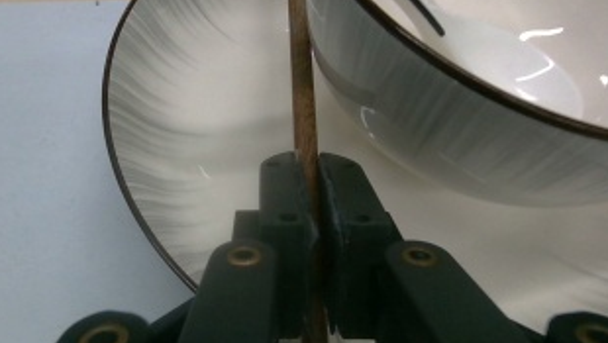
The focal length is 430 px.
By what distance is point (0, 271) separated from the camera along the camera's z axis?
0.377 feet

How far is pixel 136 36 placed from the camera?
0.411ft

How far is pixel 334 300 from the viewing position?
8.0 centimetres

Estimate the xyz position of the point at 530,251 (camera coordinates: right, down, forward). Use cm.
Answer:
(6.7, 2.4, 13.3)

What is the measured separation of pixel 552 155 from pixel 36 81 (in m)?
0.161

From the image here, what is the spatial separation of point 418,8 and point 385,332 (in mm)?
71

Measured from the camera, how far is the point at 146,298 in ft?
0.385

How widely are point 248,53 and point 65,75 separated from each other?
6.9 centimetres

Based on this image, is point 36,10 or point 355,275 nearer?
point 355,275

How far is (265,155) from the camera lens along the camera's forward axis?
0.458 feet

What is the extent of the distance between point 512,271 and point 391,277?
0.255 ft

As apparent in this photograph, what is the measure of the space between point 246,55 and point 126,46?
46 millimetres

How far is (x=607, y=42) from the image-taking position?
0.434 feet

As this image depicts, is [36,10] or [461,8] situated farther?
[36,10]

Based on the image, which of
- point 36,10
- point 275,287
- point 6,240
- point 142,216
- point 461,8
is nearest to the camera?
point 275,287

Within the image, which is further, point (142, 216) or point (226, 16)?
point (226, 16)

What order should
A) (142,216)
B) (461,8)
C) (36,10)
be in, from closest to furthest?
(142,216), (461,8), (36,10)

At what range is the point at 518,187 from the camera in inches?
3.67

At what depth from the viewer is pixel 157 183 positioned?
0.373 feet

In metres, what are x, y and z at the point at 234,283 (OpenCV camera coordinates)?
(-0.010, 0.017, 0.063)

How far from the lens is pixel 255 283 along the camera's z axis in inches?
2.49

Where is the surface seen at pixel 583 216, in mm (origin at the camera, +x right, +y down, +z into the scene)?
(84, 14, 137)
